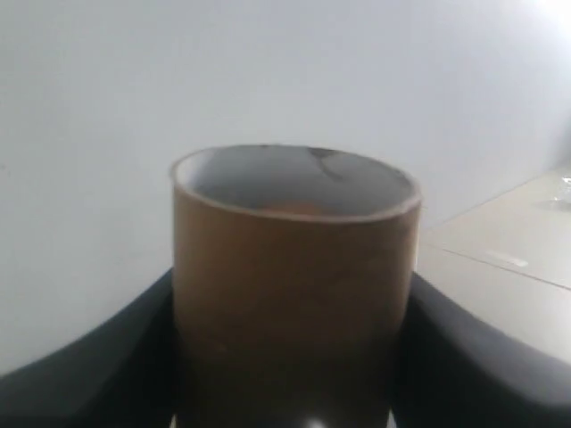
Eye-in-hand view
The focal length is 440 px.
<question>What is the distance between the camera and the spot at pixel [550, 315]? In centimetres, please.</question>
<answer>Maybe 64.2 cm.</answer>
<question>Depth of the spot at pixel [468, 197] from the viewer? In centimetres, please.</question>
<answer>Close to 103.9 cm.</answer>
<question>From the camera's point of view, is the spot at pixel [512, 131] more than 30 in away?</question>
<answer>Yes</answer>
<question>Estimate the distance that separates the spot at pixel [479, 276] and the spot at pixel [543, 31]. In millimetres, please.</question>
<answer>That's roughly 703 mm.</answer>
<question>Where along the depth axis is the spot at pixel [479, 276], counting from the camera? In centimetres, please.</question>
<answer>Maybe 75.4 cm.</answer>
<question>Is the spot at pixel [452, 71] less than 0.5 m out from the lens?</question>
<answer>No</answer>
